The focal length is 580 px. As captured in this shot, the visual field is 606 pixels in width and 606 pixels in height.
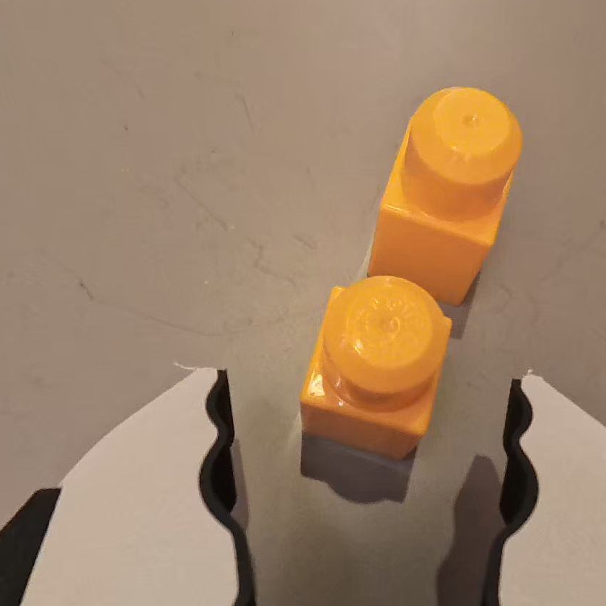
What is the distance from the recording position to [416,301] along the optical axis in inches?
4.83

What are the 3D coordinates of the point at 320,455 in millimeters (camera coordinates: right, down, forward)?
(6, 45, 165)

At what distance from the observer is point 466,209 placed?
0.483 feet

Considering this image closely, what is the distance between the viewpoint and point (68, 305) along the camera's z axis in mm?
188

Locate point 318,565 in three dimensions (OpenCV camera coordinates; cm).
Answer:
(0.4, 7.4, 15.2)

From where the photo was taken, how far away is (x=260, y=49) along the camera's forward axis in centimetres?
22.8

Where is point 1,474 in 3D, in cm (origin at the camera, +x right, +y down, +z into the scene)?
(-8.2, 4.9, 16.6)

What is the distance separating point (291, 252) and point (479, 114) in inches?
2.90

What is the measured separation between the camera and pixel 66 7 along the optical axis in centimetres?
23.4

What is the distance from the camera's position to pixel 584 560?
6.9cm

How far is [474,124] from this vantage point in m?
0.141

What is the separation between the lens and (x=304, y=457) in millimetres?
165

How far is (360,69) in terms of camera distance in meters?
0.224

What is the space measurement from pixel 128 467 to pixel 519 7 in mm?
225
